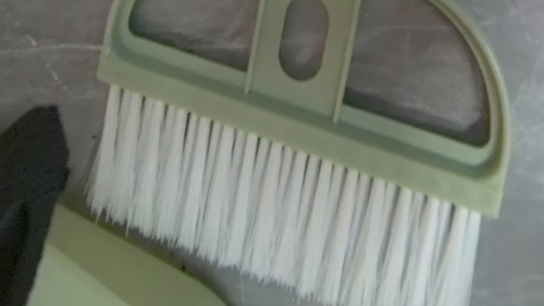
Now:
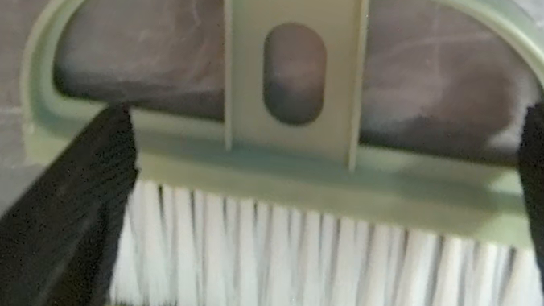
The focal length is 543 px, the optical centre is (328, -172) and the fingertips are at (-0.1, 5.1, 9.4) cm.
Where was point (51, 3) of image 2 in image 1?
out of view
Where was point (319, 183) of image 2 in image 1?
[310, 127]
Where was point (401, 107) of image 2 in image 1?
[376, 78]
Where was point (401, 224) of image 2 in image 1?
[368, 172]
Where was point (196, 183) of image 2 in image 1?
[217, 114]
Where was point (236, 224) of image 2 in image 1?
[241, 156]
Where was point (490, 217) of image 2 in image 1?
[436, 176]
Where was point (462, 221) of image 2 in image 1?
[415, 176]
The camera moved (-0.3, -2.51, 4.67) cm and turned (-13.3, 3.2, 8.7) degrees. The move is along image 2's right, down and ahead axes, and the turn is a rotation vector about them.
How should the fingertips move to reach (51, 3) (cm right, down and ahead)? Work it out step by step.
In image 1: out of view, so can't triangulate
Depth: about 10.1 cm
Right of the camera: about -5.2 cm
Down from the camera: about 3.1 cm
From the fingertips = (right, down, depth) - fingertips = (-5.2, 3.1, 10.1) - (-0.1, 5.1, 9.4) = (-5.1, -2.0, 0.7) cm
Would the fingertips close on that exact spot? no
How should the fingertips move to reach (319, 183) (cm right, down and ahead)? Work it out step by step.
In image 1: (310, 127)
Lens distortion: small
Without the rotation = (310, 127) rotated by (13.3, -3.2, -8.7) degrees = (315, -19)
Parallax in y = -19 - 183 = -202 px
Pixels from centre = -19 - (-172) = 153 px
Depth = (focal length * move down - pixels from centre * move ahead) / parallax = (543 * (-2.51) - 153 * 4.67) / (-202) = (-1362.93 - 714.51) / (-202) = -2077.44 / (-202) = 10.3 cm
Right of the camera: about -0.2 cm
Down from the camera: about 6.3 cm
From the fingertips = (right, down, depth) - fingertips = (-0.2, 6.3, 10.3) - (-0.1, 5.1, 9.4) = (-0.1, 1.2, 0.9) cm
Would the fingertips close on that exact spot? maybe
